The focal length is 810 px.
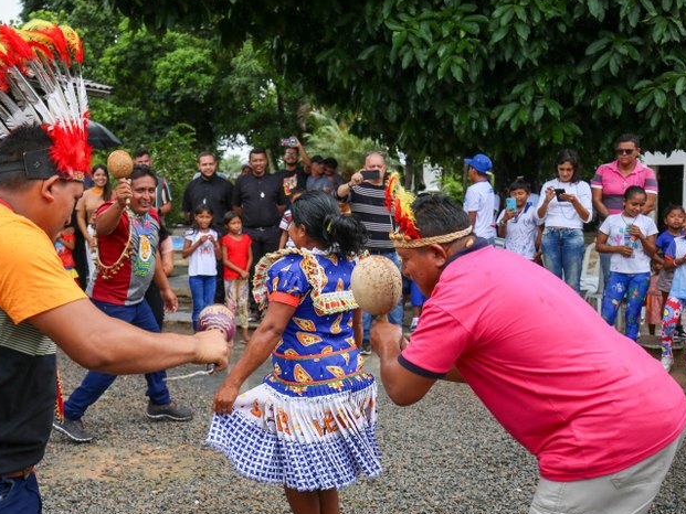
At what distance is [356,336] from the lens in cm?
454

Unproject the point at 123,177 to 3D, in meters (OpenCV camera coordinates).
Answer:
(-1.41, -0.52, 5.14)

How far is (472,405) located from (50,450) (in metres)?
3.30

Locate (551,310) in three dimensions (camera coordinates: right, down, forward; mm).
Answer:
(656, 169, 2596)

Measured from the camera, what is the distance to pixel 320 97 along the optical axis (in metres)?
10.2

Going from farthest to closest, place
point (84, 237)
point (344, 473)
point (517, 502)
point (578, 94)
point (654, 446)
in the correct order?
point (84, 237) > point (578, 94) > point (517, 502) > point (344, 473) > point (654, 446)

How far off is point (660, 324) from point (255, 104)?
17400 millimetres

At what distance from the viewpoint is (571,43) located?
8367mm

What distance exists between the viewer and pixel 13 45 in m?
2.59

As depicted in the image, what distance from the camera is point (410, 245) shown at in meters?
2.86

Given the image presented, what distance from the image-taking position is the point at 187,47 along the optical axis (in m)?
24.1

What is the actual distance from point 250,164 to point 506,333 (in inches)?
310

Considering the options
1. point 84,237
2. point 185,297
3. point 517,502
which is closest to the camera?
point 517,502

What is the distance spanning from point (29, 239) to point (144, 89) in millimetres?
24128

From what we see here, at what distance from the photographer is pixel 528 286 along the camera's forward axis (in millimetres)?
2624

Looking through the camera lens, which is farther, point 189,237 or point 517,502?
point 189,237

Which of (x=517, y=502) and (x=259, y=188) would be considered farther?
(x=259, y=188)

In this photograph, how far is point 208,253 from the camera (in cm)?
883

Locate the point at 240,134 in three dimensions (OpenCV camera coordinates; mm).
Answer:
(-3369, -4038, 26396)

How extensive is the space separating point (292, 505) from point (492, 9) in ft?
19.9

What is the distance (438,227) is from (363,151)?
25374 mm

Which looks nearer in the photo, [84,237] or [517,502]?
[517,502]

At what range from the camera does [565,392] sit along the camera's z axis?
8.37ft
